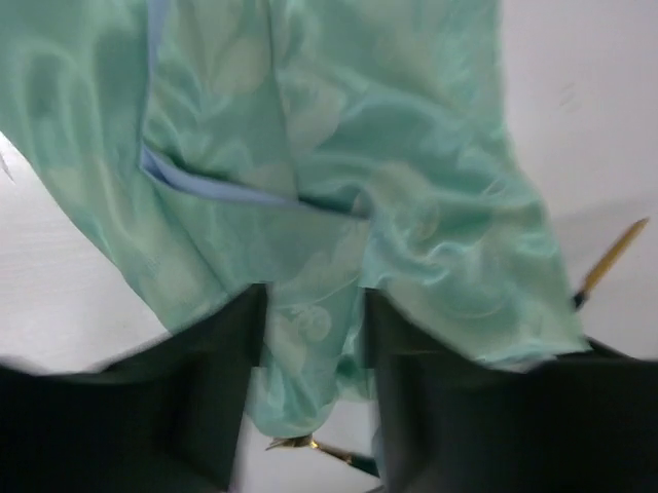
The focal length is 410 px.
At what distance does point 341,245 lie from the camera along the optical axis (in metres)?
0.312

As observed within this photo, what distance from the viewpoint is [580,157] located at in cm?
38.3

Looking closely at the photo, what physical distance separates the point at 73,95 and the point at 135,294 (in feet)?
0.412

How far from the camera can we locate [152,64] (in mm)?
226

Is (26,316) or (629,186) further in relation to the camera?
(629,186)

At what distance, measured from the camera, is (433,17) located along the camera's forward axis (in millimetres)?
277

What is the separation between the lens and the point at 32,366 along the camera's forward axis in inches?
10.23

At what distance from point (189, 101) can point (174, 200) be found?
0.062 meters

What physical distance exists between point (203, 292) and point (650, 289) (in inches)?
21.83

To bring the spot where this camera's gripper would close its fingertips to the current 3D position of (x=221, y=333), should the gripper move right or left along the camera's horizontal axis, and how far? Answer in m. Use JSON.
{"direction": "left", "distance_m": 0.020}

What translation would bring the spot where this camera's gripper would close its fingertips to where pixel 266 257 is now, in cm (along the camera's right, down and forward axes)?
(-3.9, -1.2, 14.1)

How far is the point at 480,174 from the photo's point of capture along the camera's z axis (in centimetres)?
34.1

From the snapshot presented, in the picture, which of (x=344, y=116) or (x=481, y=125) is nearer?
(x=344, y=116)

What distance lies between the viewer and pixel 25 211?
0.229 m

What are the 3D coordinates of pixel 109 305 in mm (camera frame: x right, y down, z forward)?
(-145, 37, 265)

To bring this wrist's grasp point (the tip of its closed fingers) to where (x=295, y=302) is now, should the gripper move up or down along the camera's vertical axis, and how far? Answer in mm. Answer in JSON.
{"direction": "down", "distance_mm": 24}

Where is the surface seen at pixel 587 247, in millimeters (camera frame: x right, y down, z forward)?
(282, -4, 436)

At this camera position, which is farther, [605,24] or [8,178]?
[605,24]

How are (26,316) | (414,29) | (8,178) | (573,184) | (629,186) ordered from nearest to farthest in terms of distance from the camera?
(8,178), (26,316), (414,29), (573,184), (629,186)

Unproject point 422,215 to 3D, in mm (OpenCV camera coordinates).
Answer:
(76, -29, 332)

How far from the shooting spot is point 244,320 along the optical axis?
0.370 feet

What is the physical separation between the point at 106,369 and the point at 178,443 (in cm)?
2.2

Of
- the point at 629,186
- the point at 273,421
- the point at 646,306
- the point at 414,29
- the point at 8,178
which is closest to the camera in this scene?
the point at 8,178

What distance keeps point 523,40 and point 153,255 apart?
32.0cm

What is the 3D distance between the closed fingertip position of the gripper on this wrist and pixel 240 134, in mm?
150

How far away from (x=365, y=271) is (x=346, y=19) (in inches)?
7.14

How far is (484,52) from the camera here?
0.991 ft
